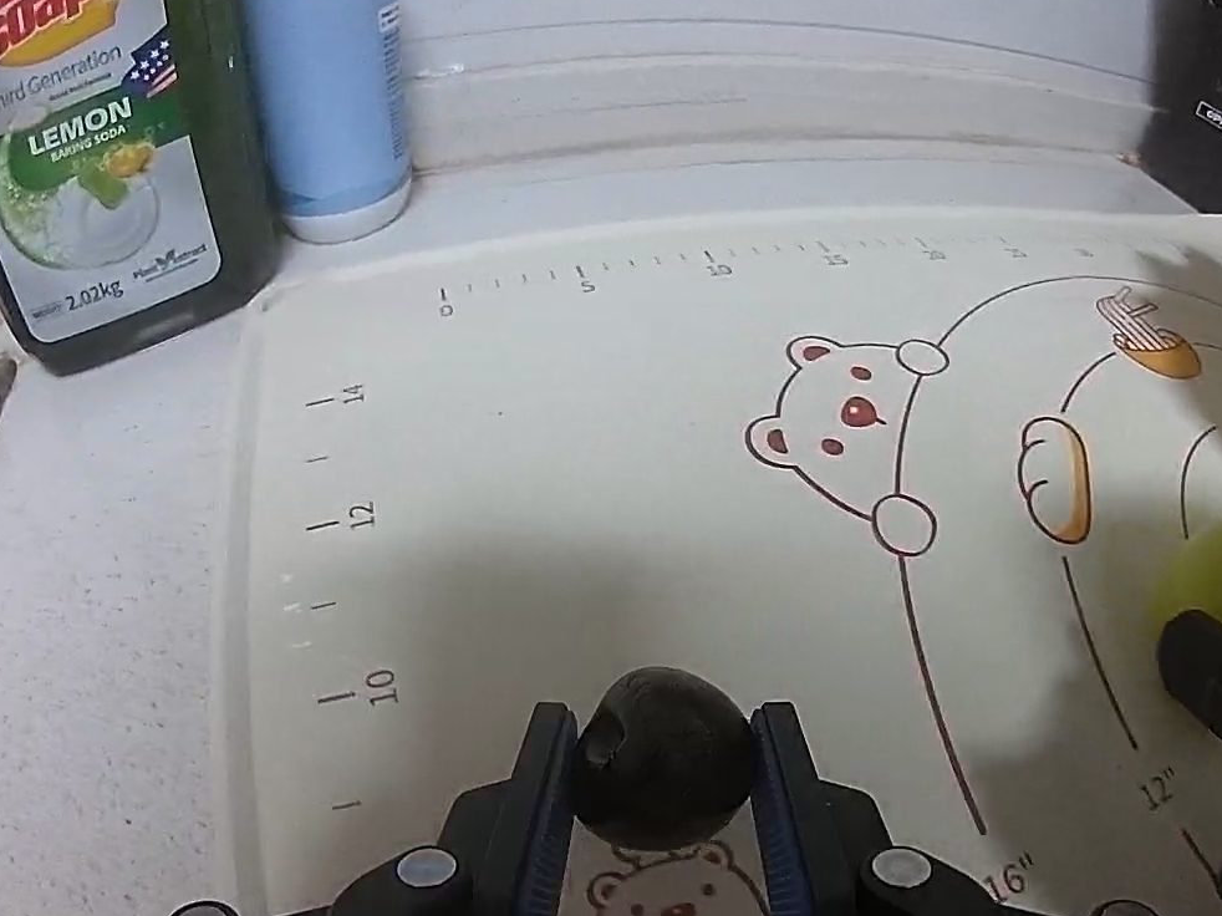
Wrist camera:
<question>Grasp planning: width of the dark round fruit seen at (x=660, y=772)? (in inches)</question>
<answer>1.0</answer>
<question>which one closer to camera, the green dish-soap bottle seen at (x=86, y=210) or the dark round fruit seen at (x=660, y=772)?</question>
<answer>dark round fruit</answer>
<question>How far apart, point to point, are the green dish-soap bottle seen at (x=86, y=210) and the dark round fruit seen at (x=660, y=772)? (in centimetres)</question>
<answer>23.9</answer>
